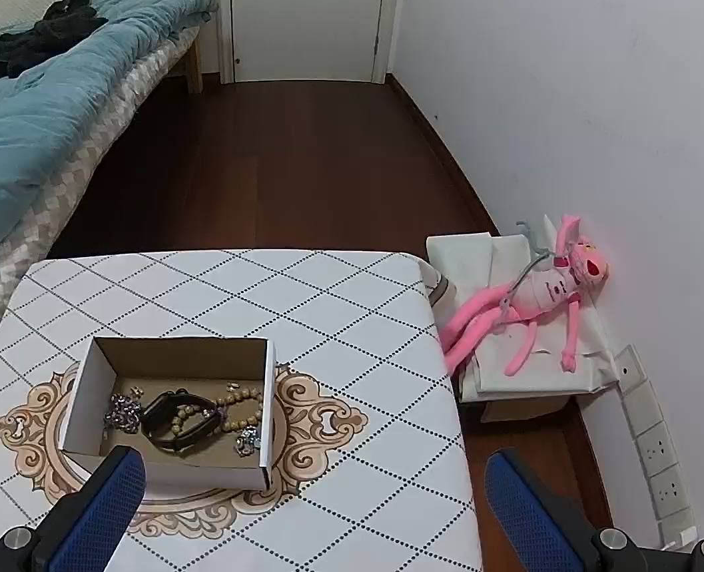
**Question:** distance between the open white cardboard box at (80, 405) and the spot at (565, 100)?
**Answer:** 41.3 inches.

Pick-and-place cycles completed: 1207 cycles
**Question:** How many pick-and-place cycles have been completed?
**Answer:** 1207 cycles

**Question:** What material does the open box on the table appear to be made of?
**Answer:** Cardboard

**Question:** How far does the spot at (166, 70) sit from the spot at (506, 101)?
**Answer:** 43.6 inches.

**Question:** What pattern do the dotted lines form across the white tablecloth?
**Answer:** A diamond lattice

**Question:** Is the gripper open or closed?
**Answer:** The gripper is open.

**Question:** How much distance lies between the pink plush toy at (537, 293) and the spot at (356, 519), point to point?
**Answer:** 25.1 inches.

**Question:** What's the distance from my viewpoint to the spot at (506, 101)?
**Answer:** 41.5 inches.

